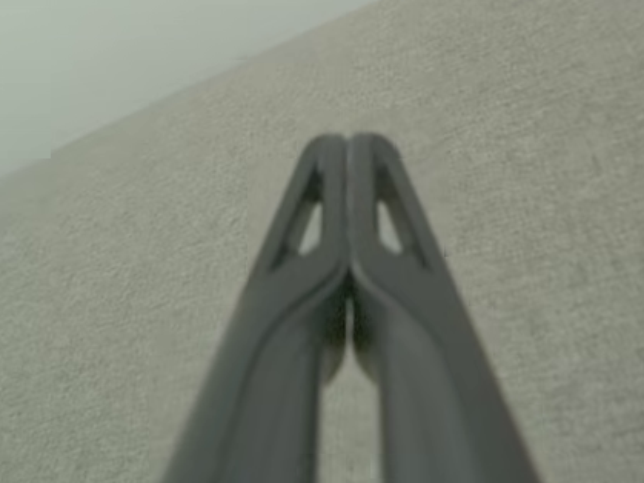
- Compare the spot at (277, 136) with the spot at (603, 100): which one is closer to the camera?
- The spot at (603, 100).
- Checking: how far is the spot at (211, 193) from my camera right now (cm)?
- ~37.2 centimetres.
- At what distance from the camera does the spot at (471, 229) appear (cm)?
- ~26.1 centimetres.
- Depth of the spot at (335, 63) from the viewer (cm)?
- ~41.1 centimetres.
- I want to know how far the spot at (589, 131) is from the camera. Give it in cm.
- ~26.3 centimetres.
